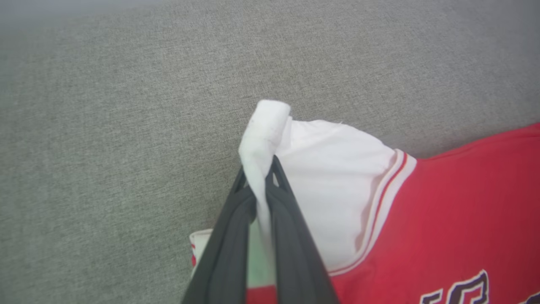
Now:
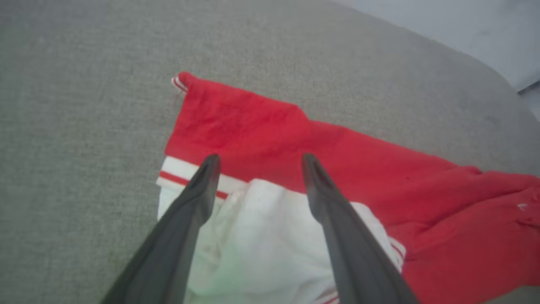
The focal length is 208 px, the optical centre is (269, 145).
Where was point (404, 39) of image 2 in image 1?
[440, 38]
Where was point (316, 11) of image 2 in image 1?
[308, 61]
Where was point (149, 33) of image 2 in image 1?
[99, 290]
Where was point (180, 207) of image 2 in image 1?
on the gripper
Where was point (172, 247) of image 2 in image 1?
on the gripper
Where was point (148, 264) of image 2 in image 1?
on the gripper
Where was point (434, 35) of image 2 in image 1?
out of view
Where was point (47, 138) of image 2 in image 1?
out of view
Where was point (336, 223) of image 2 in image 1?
on the gripper
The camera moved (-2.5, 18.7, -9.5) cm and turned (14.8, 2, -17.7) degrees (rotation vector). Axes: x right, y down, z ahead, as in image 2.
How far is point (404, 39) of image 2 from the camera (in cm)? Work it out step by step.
Match in image 1: (440, 38)
Lens distortion: too large to triangulate
Estimated depth ~ 35.3 cm
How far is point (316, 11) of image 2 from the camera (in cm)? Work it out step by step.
Match in image 1: (308, 61)
Lens distortion: small
Corrected for the turn = (308, 61) rotated by (-14.8, -2, 17.7) degrees = (313, 132)
Shift in y = 132 - 11 = 121 px
Pixels from centre = 132 - 145 = -13 px
Depth = (focal length * move down - pixels from centre * move ahead) / shift = (208 * 18.7 - (-13) * (-9.5)) / 121 = (3889.6 - 123.5) / 121 = 3766.1 / 121 = 31.1 cm
